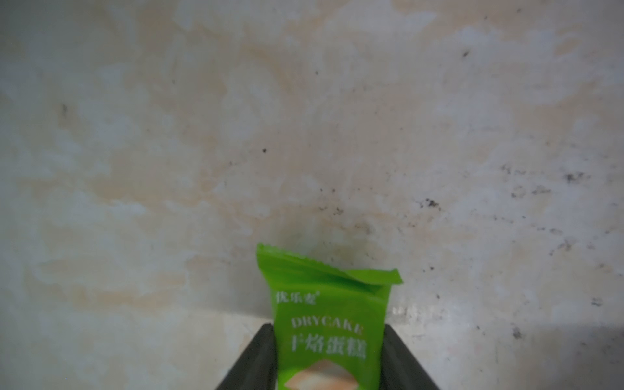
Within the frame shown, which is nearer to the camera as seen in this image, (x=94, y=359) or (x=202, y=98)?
(x=202, y=98)

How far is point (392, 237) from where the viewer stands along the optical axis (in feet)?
0.29

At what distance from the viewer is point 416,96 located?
0.251 feet

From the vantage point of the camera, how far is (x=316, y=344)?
7.3cm

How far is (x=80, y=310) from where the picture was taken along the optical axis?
10.6cm

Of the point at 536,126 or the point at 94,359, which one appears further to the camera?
the point at 94,359

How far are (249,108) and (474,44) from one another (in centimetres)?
7.9

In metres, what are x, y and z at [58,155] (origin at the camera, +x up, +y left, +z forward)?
(0.017, 0.105, 0.089)

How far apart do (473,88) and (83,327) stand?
0.650 feet

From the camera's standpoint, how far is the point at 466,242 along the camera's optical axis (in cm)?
8.7

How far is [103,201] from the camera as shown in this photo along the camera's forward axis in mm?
93

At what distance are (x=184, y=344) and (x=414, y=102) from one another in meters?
0.14

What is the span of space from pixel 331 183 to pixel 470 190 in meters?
0.05

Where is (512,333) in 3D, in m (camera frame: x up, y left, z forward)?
(-0.054, -0.085, 0.094)

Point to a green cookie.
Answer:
(329, 304)

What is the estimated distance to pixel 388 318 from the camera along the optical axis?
0.316ft

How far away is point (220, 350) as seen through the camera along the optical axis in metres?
0.11
